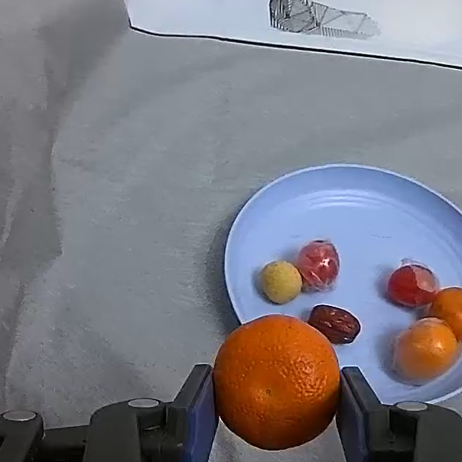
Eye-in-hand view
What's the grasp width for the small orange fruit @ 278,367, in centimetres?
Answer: About 3.0 centimetres, judging by the image.
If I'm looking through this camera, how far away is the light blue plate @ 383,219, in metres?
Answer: Roughly 0.422 metres.
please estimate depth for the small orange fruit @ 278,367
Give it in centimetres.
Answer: I'd say 13.1 centimetres.
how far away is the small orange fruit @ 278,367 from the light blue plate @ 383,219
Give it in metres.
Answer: Approximately 0.305 metres.
